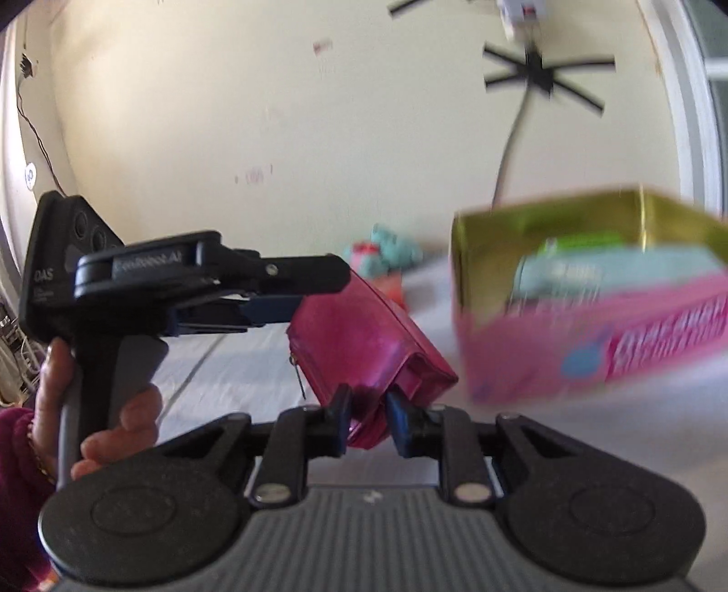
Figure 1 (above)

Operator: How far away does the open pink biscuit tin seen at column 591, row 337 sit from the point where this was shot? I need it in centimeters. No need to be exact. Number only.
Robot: 17
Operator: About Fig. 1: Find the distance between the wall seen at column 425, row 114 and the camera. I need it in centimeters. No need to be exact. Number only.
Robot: 44
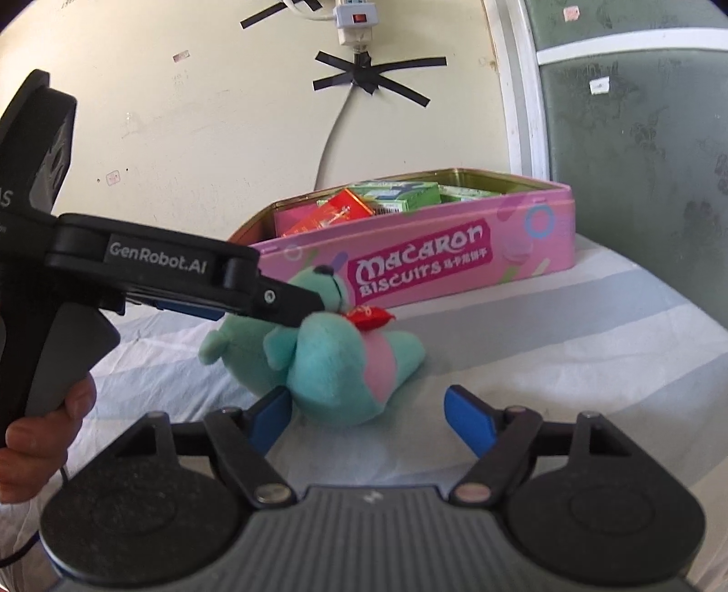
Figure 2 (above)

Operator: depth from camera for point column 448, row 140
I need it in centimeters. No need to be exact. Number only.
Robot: 54
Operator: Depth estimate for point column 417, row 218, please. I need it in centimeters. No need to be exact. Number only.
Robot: 23
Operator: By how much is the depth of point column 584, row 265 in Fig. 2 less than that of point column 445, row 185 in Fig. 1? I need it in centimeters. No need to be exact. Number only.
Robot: 23
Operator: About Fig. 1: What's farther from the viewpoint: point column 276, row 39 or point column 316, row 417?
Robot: point column 276, row 39
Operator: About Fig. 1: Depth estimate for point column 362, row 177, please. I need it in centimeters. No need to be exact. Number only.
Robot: 51
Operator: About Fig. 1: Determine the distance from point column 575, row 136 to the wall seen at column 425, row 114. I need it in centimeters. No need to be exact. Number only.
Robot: 24
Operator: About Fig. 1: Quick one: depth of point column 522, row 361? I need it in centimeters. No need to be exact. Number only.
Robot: 19
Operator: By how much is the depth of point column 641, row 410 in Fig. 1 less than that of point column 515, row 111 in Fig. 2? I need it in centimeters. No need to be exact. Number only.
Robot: 33
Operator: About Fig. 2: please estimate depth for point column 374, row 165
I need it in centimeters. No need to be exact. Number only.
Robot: 55
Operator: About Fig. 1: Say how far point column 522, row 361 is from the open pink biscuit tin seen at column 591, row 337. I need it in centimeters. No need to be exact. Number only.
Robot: 5
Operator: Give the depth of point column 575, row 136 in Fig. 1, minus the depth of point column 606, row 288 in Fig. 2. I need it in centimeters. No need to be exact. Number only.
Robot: 18
